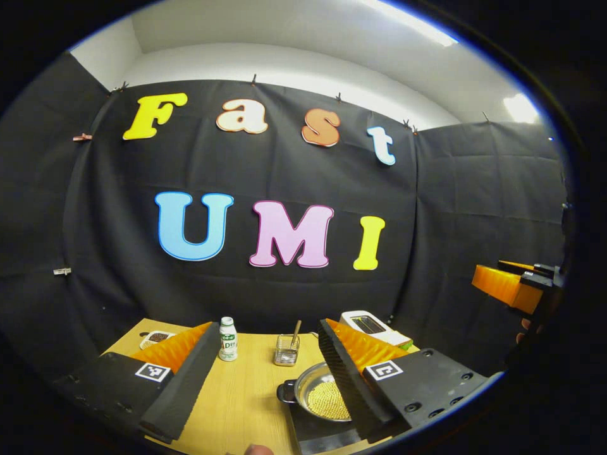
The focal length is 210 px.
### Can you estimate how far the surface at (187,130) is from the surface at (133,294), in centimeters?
89.7 cm

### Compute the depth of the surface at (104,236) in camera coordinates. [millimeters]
568 mm

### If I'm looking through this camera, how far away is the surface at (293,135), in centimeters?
85.0 cm

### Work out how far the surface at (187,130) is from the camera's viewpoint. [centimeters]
70.3 cm

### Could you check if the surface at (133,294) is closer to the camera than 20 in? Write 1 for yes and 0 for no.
0

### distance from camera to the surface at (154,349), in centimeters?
6.9 cm

